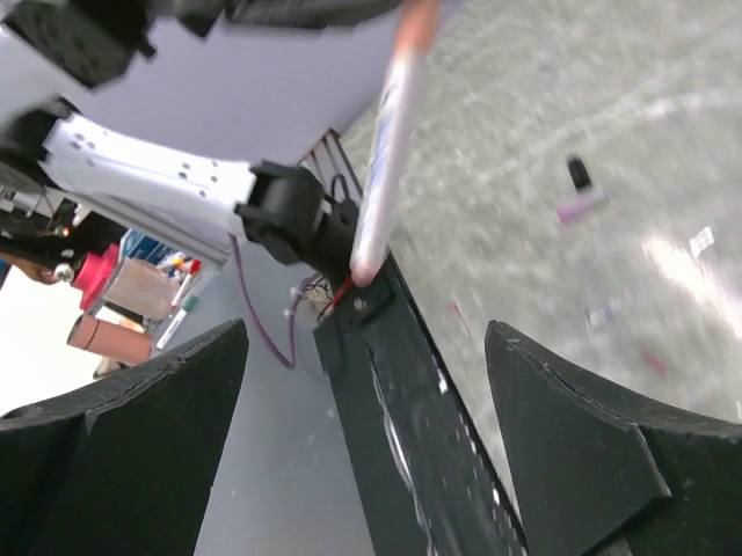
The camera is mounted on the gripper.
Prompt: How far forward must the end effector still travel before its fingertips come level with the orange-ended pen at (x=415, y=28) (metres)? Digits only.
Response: 0.07

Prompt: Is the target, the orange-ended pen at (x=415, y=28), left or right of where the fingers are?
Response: right

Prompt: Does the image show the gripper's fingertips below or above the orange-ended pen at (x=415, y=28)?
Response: below

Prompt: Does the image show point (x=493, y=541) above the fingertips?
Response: no

